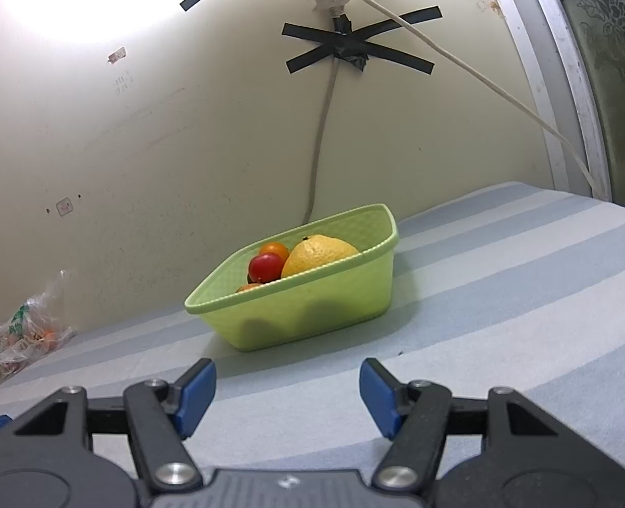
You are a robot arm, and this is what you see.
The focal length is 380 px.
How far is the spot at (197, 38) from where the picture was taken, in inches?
About 17.7 in
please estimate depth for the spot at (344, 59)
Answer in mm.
About 454 mm
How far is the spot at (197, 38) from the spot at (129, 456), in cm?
About 50.8 cm
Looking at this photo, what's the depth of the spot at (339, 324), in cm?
About 26.9 cm
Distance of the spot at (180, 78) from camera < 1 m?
Yes
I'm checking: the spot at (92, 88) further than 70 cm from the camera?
No
